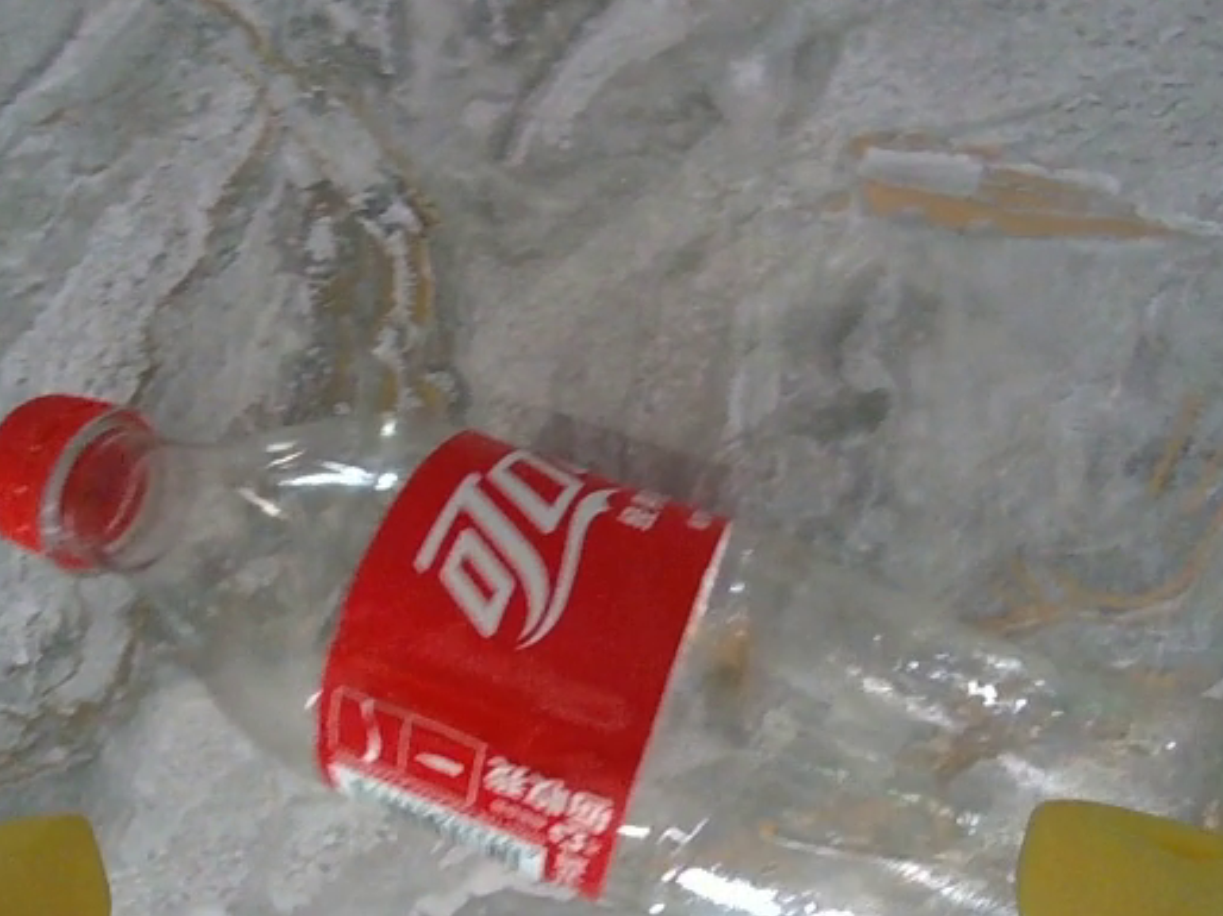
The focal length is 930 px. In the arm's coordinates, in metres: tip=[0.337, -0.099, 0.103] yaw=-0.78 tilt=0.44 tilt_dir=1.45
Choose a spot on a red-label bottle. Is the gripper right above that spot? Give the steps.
Red-label bottle: pixel (505, 657)
Where the gripper would land: (619, 761)
Offset right in the image ~ -0.015 m
Offset up in the image ~ 0.013 m
Image right, in the arm's axes = (cos(yaw), sin(yaw)) = (cos(-0.78), sin(-0.78)) = (0.711, -0.703)
Image up, in the arm's axes = (-sin(yaw), cos(yaw)) = (0.703, 0.711)
Move = offset right * image right + offset up * image up = -0.015 * (0.711, -0.703) + 0.013 * (0.703, 0.711) = (-0.002, 0.020) m
Target = tip + move = (0.337, -0.099) + (-0.002, 0.020) = (0.335, -0.079) m
Distance to move = sqrt((-0.002)**2 + 0.020**2) = 0.02010 m
Lined up (within 0.02 m)? 0.02010 >= 0.02, so no
